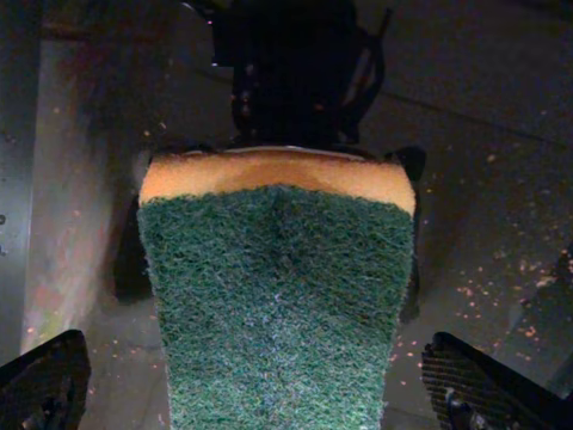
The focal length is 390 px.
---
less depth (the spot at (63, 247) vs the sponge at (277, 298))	sponge at (277, 298)
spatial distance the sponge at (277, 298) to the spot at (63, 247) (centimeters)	6
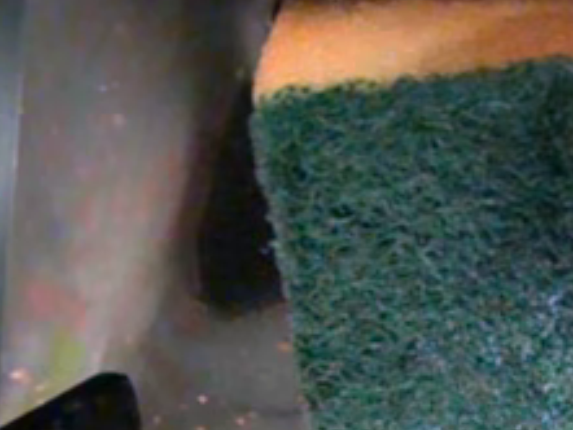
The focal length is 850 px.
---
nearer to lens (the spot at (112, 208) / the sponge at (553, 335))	sponge at (553, 335)
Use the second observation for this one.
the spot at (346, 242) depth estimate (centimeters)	7
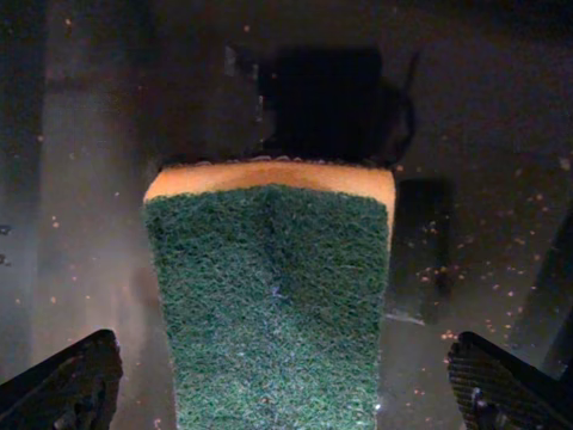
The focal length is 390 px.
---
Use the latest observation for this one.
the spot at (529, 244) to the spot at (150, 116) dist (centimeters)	10
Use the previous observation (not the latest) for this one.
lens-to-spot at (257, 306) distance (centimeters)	12
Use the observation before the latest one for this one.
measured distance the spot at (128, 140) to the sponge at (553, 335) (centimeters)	6
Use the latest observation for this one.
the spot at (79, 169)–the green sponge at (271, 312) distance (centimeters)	6
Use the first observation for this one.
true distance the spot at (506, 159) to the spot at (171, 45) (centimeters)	8
